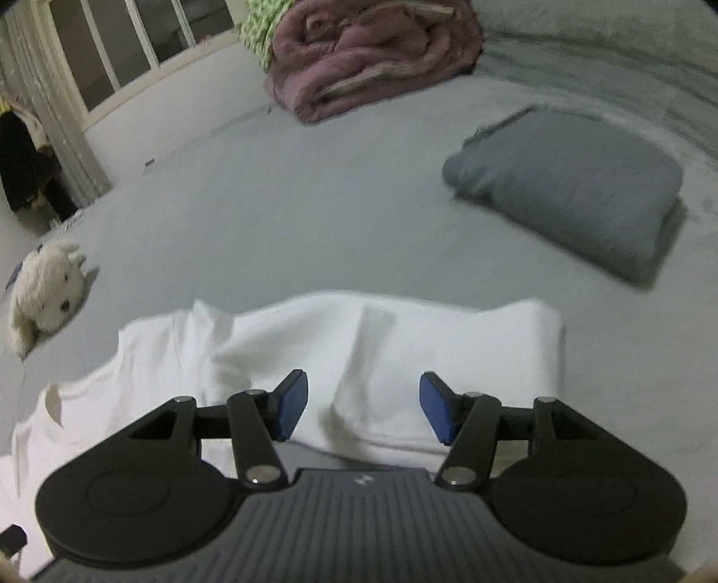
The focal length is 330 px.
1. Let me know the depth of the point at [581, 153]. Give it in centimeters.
21.5 cm
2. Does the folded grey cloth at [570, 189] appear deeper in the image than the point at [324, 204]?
no
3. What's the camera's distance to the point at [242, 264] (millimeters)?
337 mm
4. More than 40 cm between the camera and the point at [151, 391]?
no
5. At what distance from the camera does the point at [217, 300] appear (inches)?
11.9 in
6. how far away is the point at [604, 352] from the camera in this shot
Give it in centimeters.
15.6 cm
